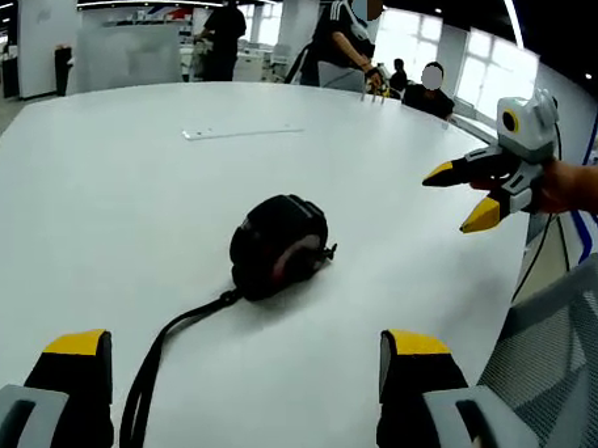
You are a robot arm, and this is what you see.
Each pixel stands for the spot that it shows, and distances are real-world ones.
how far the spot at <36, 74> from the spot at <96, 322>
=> It comes to 452.8 cm.
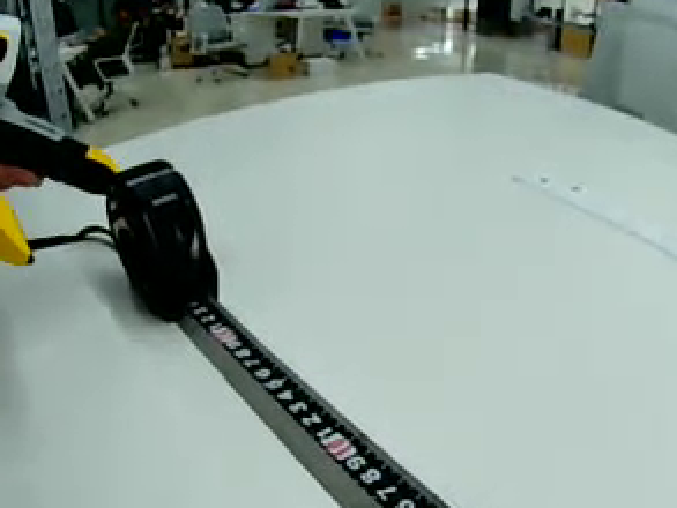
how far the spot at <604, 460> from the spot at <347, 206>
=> It comes to 28.1 cm.
